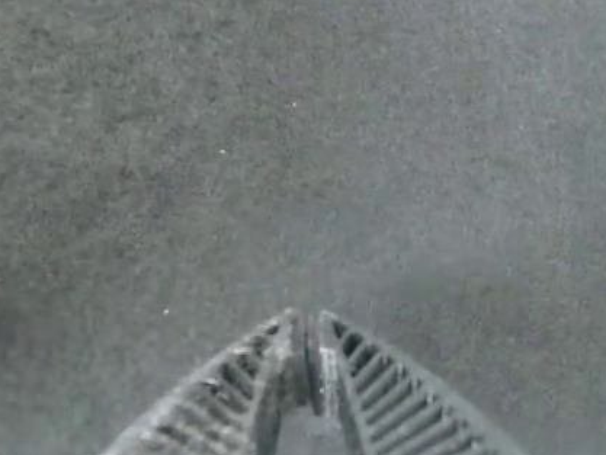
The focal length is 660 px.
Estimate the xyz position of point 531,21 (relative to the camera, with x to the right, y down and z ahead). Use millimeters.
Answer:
(68, -61, 193)

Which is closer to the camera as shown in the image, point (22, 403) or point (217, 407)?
point (217, 407)

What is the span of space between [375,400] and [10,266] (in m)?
0.105

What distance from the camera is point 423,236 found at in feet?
0.583

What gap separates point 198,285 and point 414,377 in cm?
7.7

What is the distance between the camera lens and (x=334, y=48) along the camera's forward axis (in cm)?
18.7

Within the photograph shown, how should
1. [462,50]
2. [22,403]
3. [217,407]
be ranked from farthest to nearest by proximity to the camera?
[462,50] → [22,403] → [217,407]

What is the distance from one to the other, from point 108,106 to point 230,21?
4.1 cm

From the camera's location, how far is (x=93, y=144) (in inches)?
6.99

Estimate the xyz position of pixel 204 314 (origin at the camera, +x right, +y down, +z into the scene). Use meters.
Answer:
(-0.025, 0.022, 0.170)

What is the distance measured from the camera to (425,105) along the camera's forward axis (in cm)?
18.5

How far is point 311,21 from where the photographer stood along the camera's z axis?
18.9 cm

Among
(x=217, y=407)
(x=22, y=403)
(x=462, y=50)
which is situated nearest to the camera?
(x=217, y=407)

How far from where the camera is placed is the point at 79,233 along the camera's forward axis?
17.3cm

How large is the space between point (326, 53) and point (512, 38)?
0.055 meters

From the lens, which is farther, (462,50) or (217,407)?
(462,50)

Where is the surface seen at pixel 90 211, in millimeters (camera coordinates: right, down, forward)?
(-54, -4, 174)

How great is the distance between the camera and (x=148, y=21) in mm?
185

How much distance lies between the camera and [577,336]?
0.175 metres

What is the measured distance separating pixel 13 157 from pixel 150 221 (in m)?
0.038

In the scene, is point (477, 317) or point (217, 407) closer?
point (217, 407)

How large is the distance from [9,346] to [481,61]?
14.7 centimetres

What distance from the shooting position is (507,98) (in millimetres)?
188
